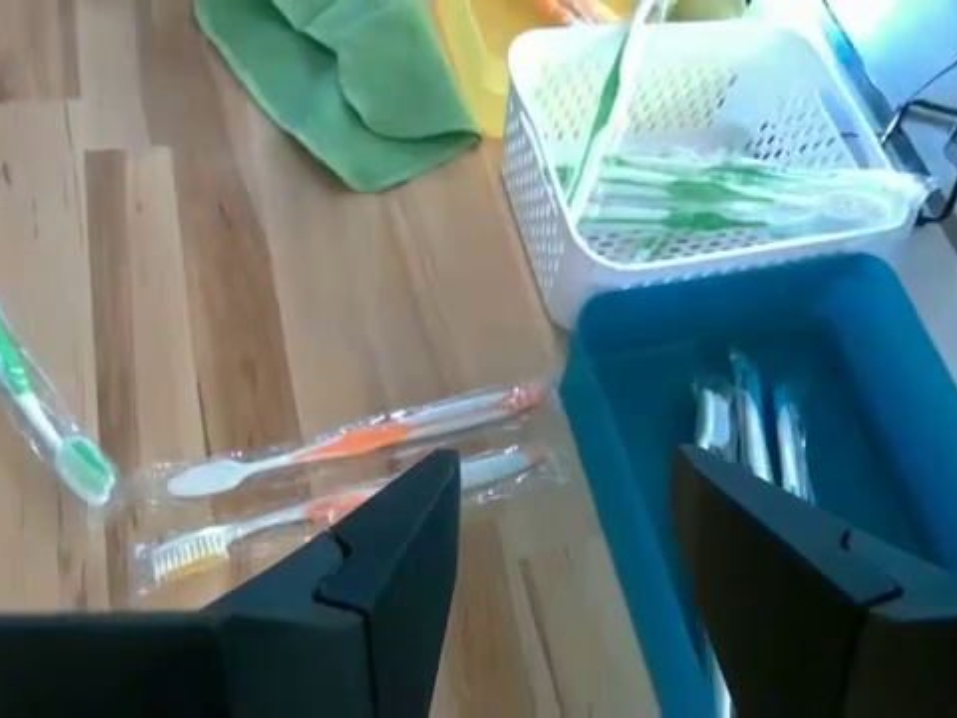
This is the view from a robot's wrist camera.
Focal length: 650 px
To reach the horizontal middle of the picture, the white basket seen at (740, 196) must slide left.
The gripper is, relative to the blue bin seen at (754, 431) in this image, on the left.
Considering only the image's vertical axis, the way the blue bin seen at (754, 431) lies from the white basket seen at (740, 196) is down.
